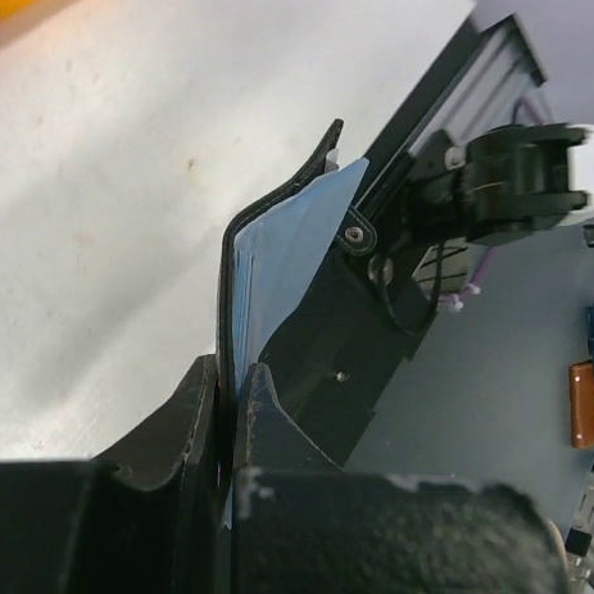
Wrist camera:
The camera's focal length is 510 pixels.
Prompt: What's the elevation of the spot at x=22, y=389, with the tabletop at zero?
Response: Its height is 0.0 cm.

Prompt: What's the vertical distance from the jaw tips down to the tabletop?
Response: The drop is 20.5 cm.

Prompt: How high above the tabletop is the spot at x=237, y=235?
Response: It's 20.8 cm up.

